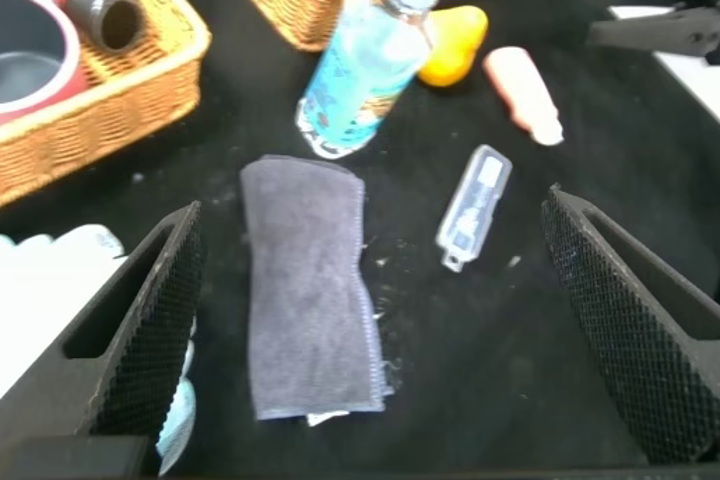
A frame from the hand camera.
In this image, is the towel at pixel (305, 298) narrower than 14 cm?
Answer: yes
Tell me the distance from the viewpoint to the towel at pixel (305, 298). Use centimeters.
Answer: 30.1 cm
